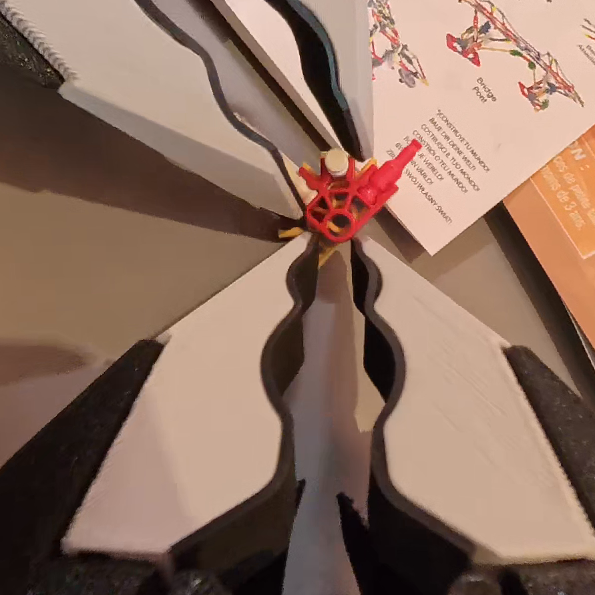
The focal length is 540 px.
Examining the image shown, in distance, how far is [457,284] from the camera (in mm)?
174

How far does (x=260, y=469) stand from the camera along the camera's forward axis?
0.073 m

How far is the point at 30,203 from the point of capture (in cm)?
14.9

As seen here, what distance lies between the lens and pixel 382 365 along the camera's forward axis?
0.335ft

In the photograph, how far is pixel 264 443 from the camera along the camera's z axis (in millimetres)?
77
